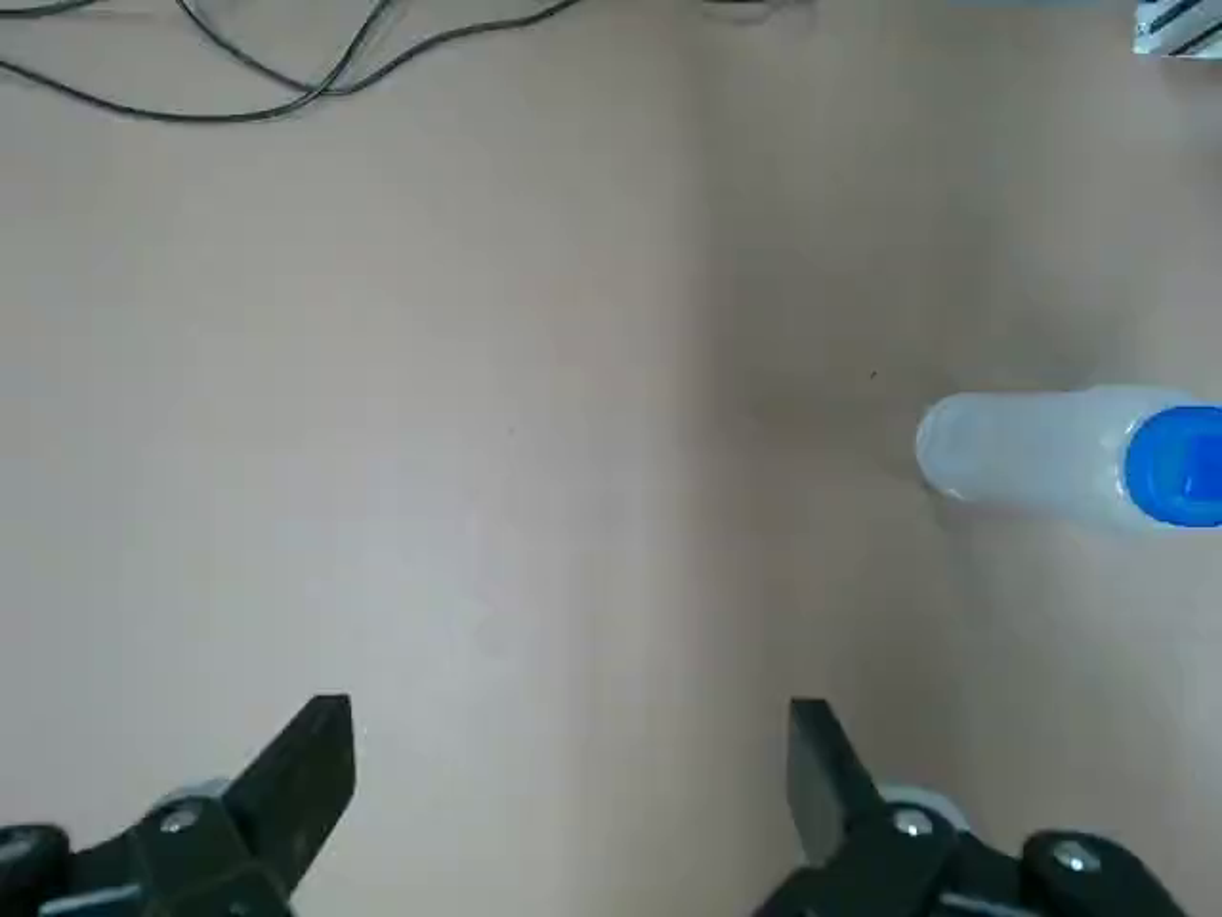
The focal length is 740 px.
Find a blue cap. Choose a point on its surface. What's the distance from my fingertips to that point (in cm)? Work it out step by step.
Where the fingertips would meet: at (575, 709), depth ≈ 15.6 cm
Blue cap: at (1173, 463), depth ≈ 35.8 cm
Forward = object depth - fingertip depth = 35.8 - 15.6 = 20.2 cm
Right of the fingertips ≈ 28.1 cm
Down from the fingertips ≈ -5.3 cm
Total distance = √(forward² + right² + down²) = √(20.2² + 28.1² + (-5.3)²) = 35.0 cm
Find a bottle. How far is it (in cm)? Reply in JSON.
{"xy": [1127, 457], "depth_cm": 37.7}
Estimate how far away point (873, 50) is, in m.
0.585
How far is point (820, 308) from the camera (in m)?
0.598
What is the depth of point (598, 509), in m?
0.605
